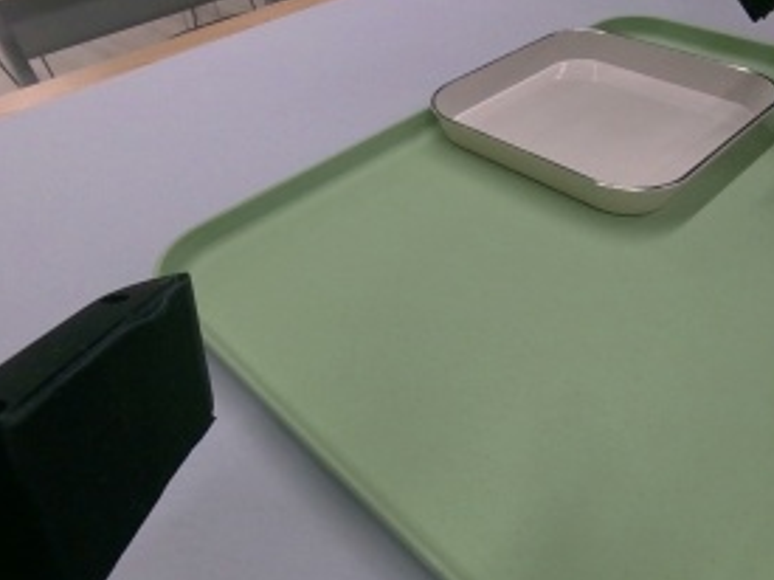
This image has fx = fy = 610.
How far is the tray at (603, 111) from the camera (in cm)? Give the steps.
Physical span ≈ 15.0 cm
Edges: (458, 79), (719, 151)
Span in pixels = √((719 - 458)² + (151 - 79)²) = 271 px
Depth = focal length × physical span / span in pixels = 610 × 15.0 / 271 = 33.8 cm
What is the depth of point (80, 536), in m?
0.065
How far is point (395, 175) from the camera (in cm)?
31.7
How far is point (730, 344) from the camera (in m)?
0.226
